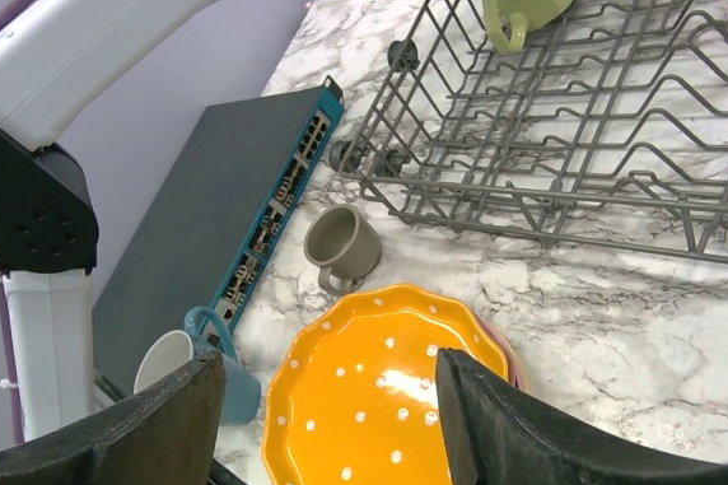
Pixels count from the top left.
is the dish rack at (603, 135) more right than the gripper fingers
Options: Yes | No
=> Yes
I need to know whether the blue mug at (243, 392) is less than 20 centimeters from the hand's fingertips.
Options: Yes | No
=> No
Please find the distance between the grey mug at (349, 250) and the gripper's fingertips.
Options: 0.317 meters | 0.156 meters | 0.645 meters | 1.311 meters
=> 0.317 meters
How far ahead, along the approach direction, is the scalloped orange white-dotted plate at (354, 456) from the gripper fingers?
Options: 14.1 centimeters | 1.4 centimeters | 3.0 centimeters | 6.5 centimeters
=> 6.5 centimeters
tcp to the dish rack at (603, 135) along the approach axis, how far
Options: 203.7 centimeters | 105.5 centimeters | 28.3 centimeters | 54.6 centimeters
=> 28.3 centimeters
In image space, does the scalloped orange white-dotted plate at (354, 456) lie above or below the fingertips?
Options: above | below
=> below
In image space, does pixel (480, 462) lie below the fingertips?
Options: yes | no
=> yes
